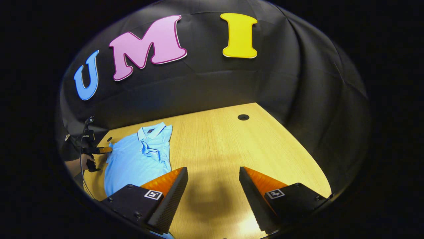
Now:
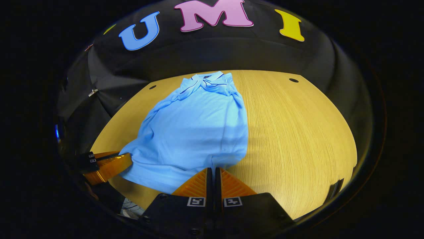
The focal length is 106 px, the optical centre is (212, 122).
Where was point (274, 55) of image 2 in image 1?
[218, 89]
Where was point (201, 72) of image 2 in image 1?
[147, 123]
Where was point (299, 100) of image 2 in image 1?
[242, 155]
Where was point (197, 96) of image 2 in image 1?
[137, 161]
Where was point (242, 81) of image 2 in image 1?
[180, 135]
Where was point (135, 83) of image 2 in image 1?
[97, 131]
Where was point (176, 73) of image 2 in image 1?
[127, 123]
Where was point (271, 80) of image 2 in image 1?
[213, 125]
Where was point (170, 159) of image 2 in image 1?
out of view
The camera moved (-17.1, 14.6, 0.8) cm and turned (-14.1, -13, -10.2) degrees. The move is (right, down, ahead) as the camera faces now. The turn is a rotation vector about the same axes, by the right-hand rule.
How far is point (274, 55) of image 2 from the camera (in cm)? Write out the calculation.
Same point in image 1: (218, 89)
Lens distortion: too large to triangulate
Estimated depth ≈ 40.1 cm
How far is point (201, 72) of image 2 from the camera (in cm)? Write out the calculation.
Same point in image 1: (147, 123)
Lens distortion: too large to triangulate
Estimated depth ≈ 61.3 cm
